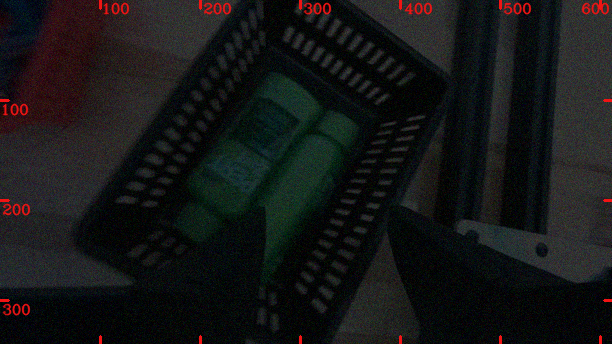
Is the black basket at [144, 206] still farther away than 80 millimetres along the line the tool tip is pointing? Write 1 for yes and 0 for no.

0

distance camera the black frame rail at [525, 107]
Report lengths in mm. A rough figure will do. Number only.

218

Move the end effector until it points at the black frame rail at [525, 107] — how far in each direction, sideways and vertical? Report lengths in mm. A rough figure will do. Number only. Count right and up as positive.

+145, +21

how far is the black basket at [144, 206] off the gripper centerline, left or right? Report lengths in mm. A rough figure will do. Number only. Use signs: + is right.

-87

